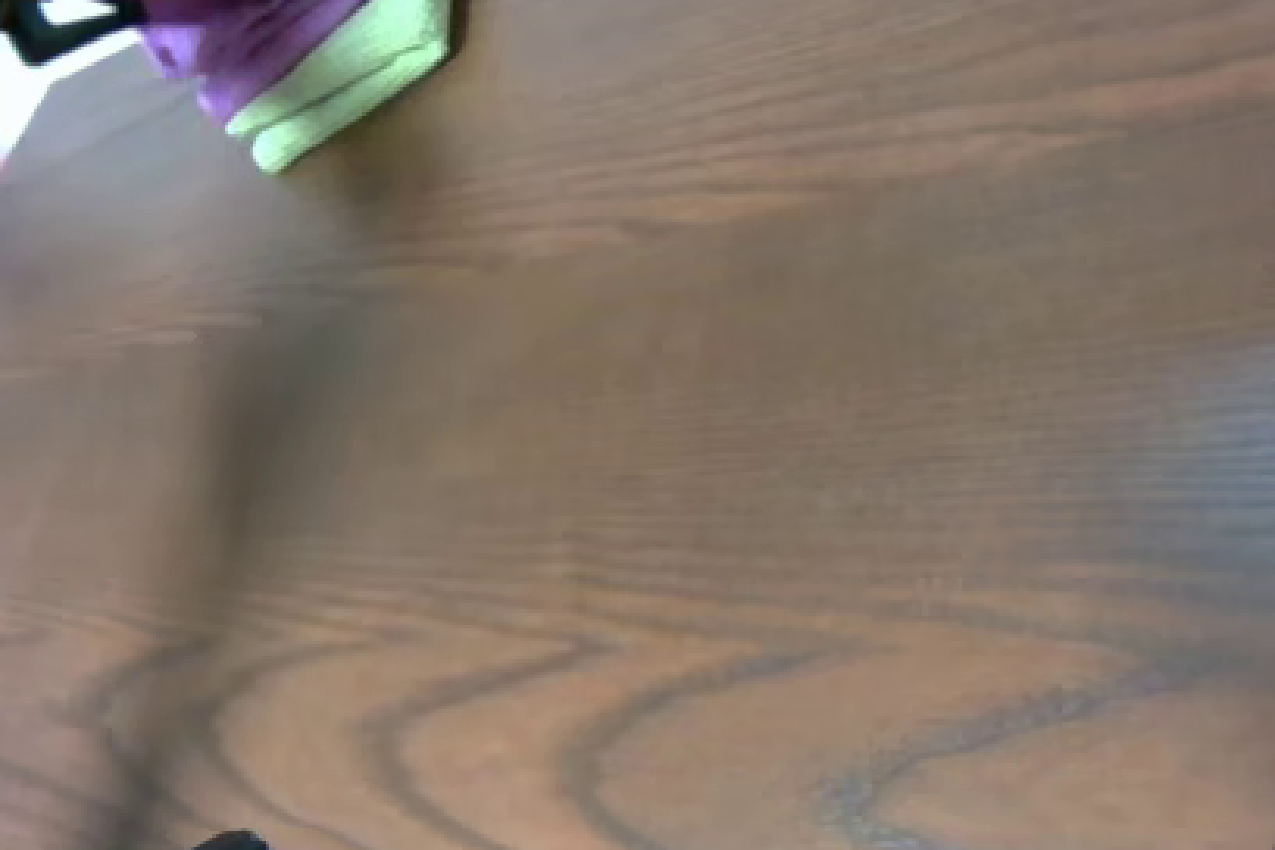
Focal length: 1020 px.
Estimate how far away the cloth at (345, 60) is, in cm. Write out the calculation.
Physical span ≈ 5.2 cm
Endpoints: (325, 37), (383, 103)
Span in the image = √((383 − 325)² + (103 − 37)²) = 88 px
Depth = focal length × physical span ÷ span in the image = 1020 × 5.2 ÷ 88 = 60.3 cm
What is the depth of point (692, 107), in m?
0.446
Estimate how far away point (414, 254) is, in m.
0.505
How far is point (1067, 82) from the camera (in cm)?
35.2
